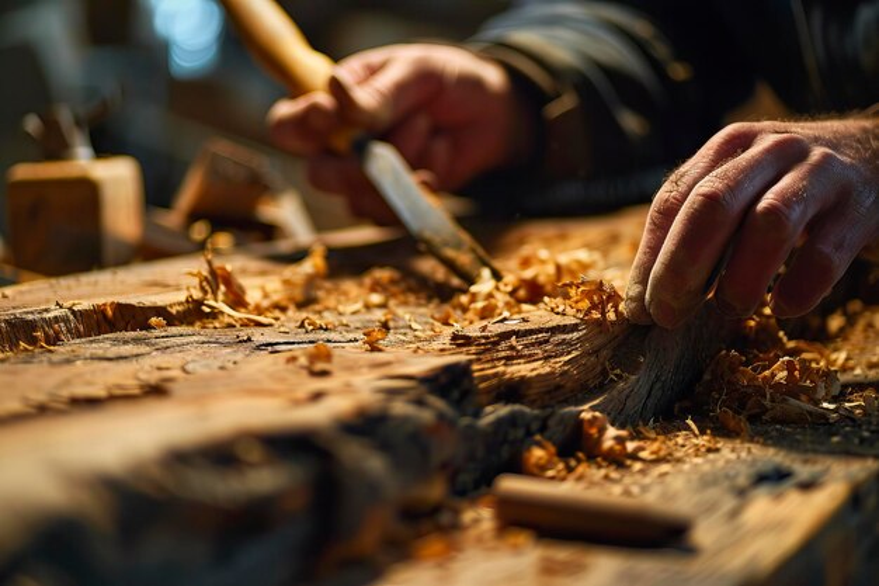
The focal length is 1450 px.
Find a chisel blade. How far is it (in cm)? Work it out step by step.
Pixel: (423, 212)
Endpoints: (360, 141), (496, 277)
Size in the image = √((496 − 360)² + (277 − 141)²) = 192 px
Actual size ≈ 8.5 cm
Depth = focal length × actual size ÷ size in the image = 1450 × 8.5 ÷ 192 = 64.2 cm
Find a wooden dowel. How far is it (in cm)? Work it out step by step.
Pixel: (583, 513)
Endpoints: (494, 495), (685, 531)
Size in the image = √((685 − 494)² + (531 − 495)²) = 194 px
Actual size ≈ 5.8 cm
Depth = focal length × actual size ÷ size in the image = 1450 × 5.8 ÷ 194 = 43.4 cm
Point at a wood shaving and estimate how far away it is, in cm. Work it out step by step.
Pixel: (239, 314)
Endpoints: (202, 302), (273, 325)
Size in the image = √((273 − 202)² + (325 − 302)²) = 75 px
Actual size ≈ 2.8 cm
Depth = focal length × actual size ÷ size in the image = 1450 × 2.8 ÷ 75 = 54.1 cm
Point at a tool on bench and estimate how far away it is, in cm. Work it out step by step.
Pixel: (72, 201)
Endpoints: (54, 108), (87, 270)
Size in the image = √((87 − 54)² + (270 − 108)²) = 165 px
Actual size ≈ 8.7 cm
Depth = focal length × actual size ÷ size in the image = 1450 × 8.7 ÷ 165 = 76.5 cm
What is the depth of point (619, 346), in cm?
53.0
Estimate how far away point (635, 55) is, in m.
0.84
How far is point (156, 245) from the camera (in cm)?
78.4
